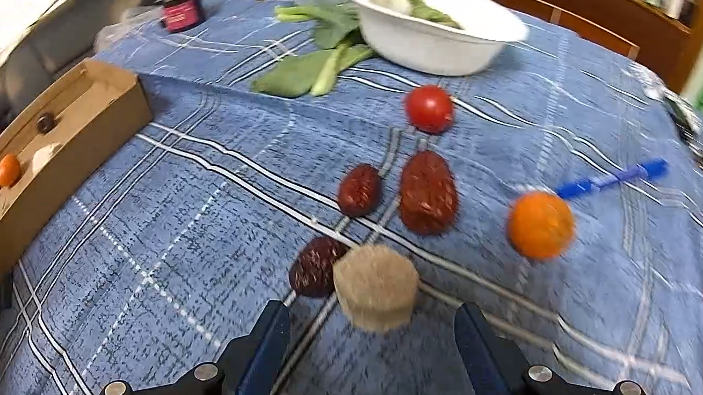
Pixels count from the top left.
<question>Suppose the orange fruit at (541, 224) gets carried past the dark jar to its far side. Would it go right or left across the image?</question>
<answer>Left</answer>
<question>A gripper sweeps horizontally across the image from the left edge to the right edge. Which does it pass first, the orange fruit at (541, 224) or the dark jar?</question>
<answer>The dark jar</answer>
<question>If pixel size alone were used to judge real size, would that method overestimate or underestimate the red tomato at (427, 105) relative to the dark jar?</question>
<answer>Overestimate</answer>
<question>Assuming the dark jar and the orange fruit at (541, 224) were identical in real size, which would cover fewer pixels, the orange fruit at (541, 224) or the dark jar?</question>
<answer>The dark jar</answer>
